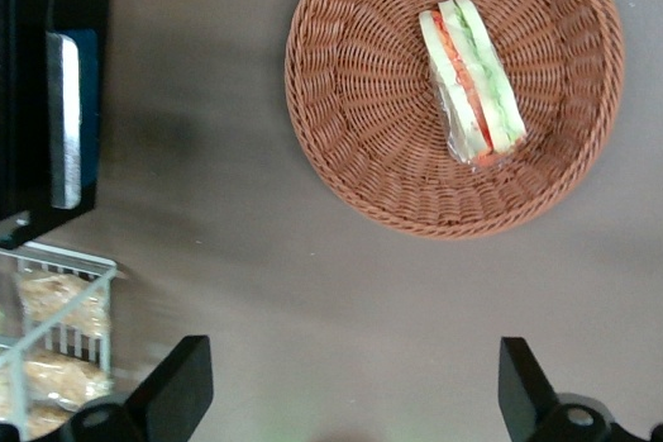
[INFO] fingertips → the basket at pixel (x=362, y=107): 0.350 m.
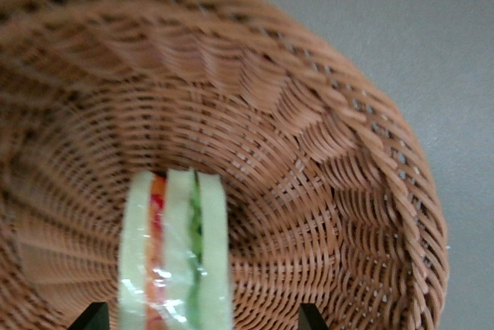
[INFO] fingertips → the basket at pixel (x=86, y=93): 0.128 m.
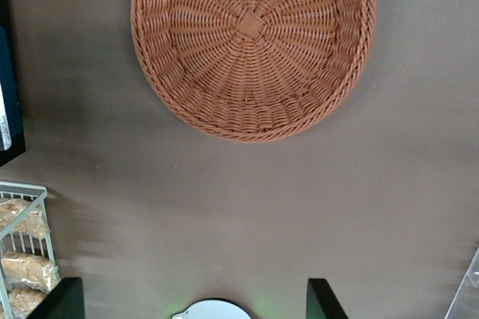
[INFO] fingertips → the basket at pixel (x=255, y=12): 0.407 m.
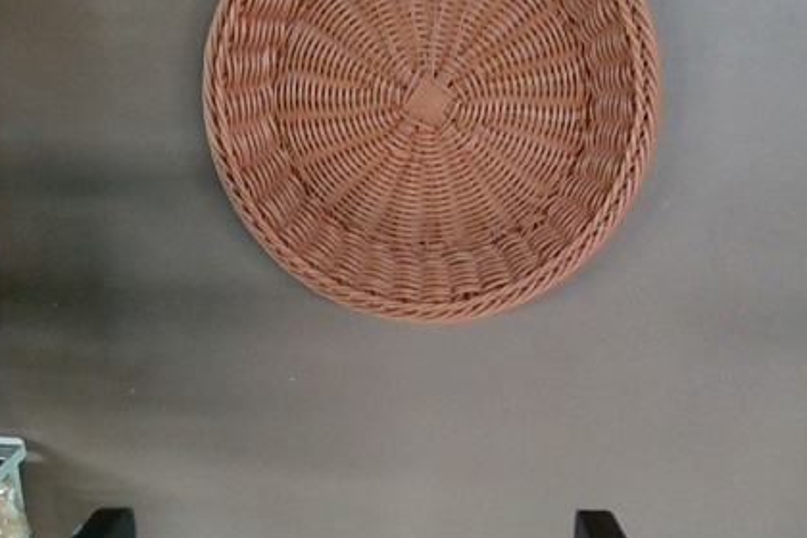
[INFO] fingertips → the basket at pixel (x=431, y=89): 0.397 m.
